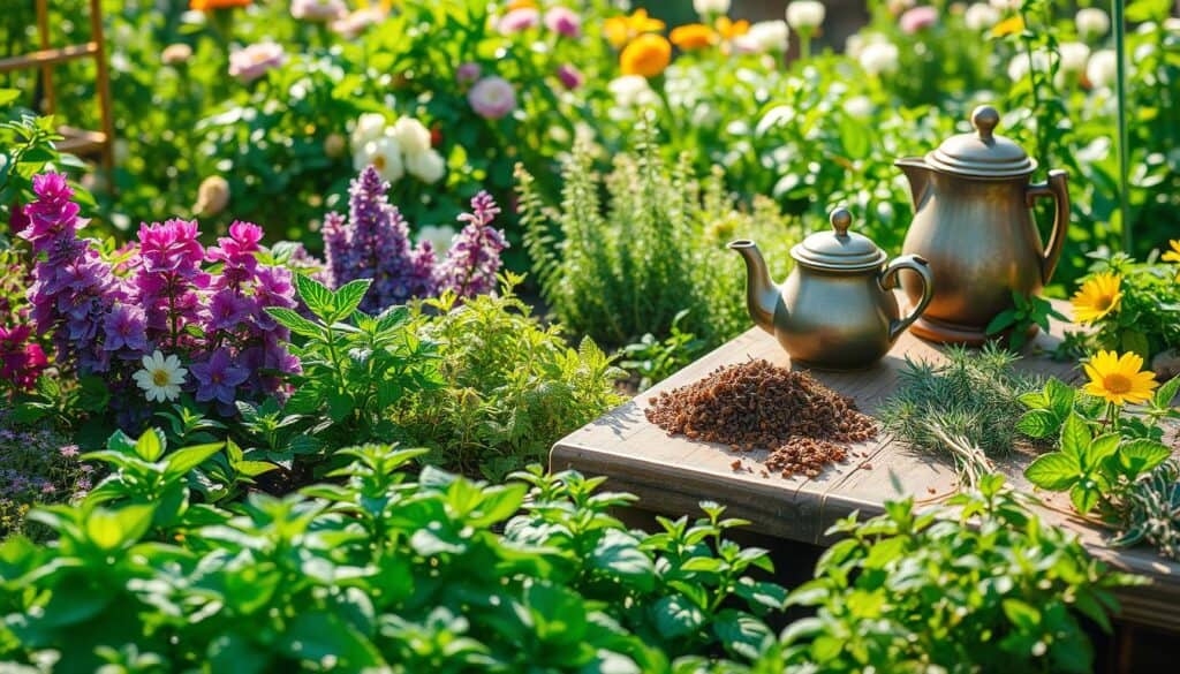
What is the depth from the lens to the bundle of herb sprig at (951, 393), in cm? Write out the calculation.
Edge pixels: (881, 410), (1025, 409)
Real size across the line of sight ≈ 27.7 cm
Size in the image = sqrt((1025 - 881)^2 + (410 - 409)^2) = 144 px
Focal length ≈ 1330 px
Distance = focal length * real size / size in the image = 1330 * 27.7 / 144 = 255.8 cm
